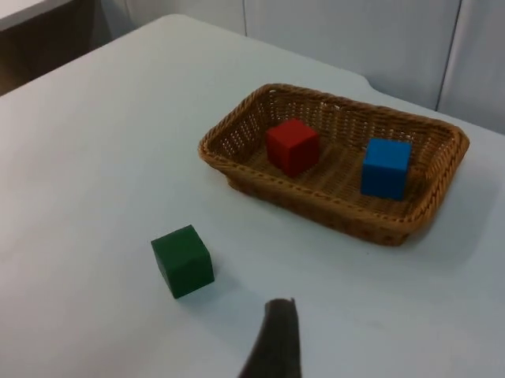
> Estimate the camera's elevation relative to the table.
About 433 millimetres
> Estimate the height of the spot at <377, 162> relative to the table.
About 63 millimetres
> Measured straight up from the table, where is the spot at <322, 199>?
About 64 millimetres
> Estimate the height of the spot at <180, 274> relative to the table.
About 36 millimetres
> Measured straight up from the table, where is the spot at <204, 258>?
About 43 millimetres
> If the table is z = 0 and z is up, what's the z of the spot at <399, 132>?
About 45 millimetres
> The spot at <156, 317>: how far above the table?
About 0 millimetres
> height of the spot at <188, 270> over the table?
About 36 millimetres
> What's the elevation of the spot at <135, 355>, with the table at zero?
About 0 millimetres
